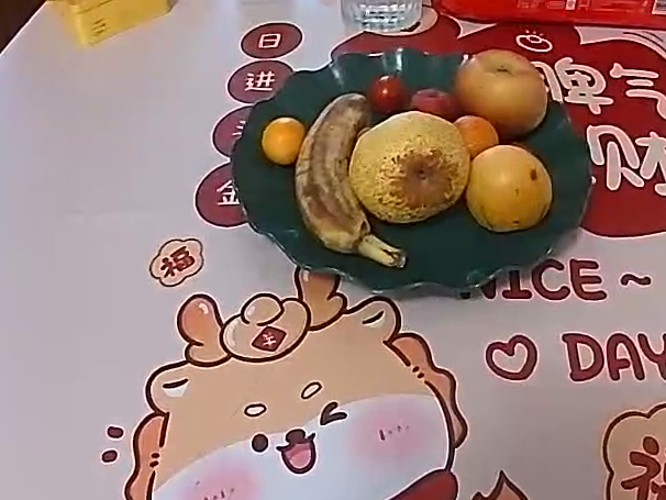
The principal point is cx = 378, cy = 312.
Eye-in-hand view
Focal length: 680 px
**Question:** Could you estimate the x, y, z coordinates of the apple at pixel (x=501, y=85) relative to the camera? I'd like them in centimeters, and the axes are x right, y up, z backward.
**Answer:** (8.3, 16.0, -43.4)

